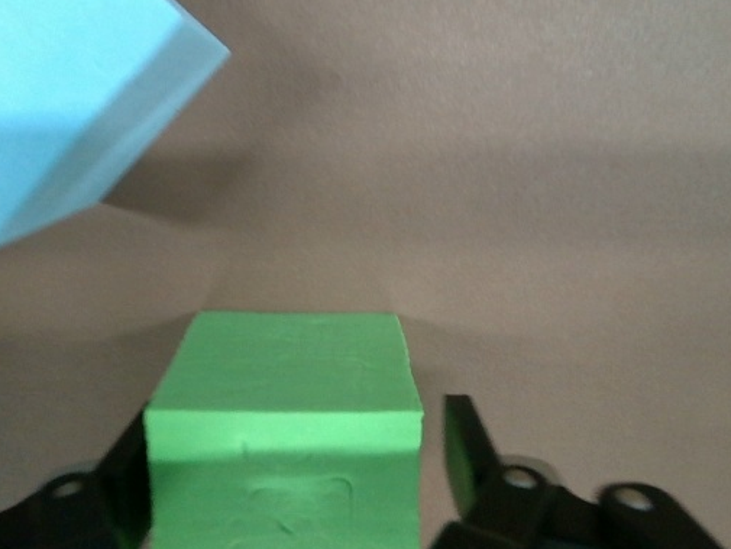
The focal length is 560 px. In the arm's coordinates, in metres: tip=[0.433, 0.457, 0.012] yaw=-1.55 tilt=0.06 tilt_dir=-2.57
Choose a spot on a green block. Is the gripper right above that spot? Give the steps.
Green block: pixel (287, 439)
Going straight down, the gripper lands at: (309, 414)
Gap right in the image: about -0.003 m
Gap up in the image: about 0.019 m (measured in the arm's xy plane; from this camera angle, the point appears below the landing spot)
Image right, in the arm's axes = (cos(yaw), sin(yaw)) = (cos(-1.55), sin(-1.55)) = (0.021, -1.000)
Image up, in the arm's axes = (-sin(yaw), cos(yaw)) = (1.000, 0.021)
Move = gap right * image right + gap up * image up = -0.003 * (0.021, -1.000) + 0.019 * (1.000, 0.021) = (0.019, 0.003) m
New position = tip + move = (0.433, 0.457) + (0.019, 0.003) = (0.452, 0.460) m
Length of the move = sqrt(0.019^2 + 0.003^2) = 0.019 m
Lined up (within 0.02 m)? 0.019 < 0.02, so yes
